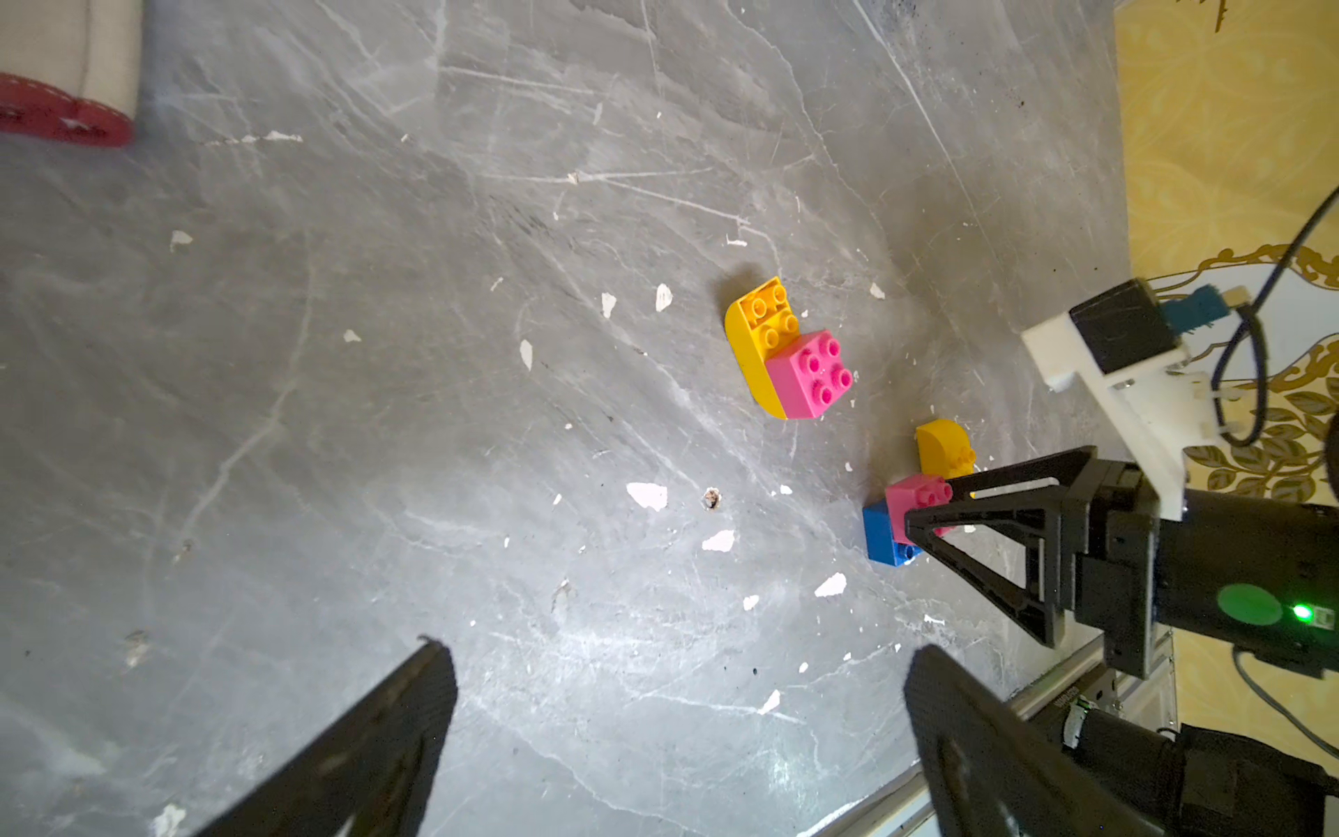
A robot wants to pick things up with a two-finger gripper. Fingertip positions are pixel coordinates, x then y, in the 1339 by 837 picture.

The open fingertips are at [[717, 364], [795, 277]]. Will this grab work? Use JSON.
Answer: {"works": true}

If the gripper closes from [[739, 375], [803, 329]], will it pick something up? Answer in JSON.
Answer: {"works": true}

